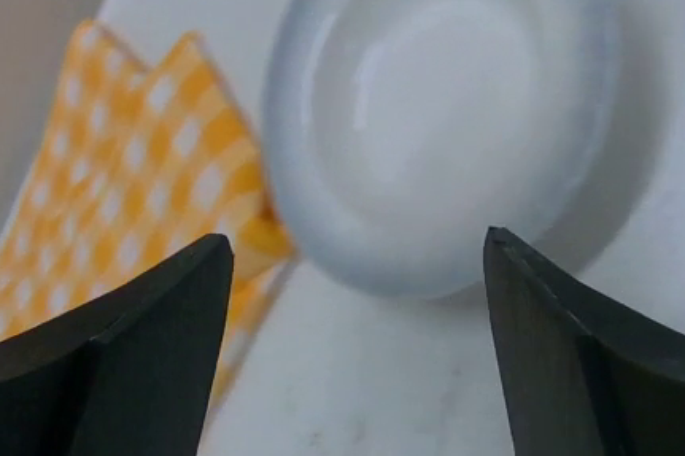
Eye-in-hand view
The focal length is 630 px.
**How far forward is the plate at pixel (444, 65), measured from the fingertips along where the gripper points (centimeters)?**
14.1

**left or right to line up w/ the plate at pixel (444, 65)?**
right

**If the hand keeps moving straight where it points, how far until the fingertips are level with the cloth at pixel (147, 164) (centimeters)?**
19.9

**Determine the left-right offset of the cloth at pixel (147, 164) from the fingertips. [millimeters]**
155 to the left

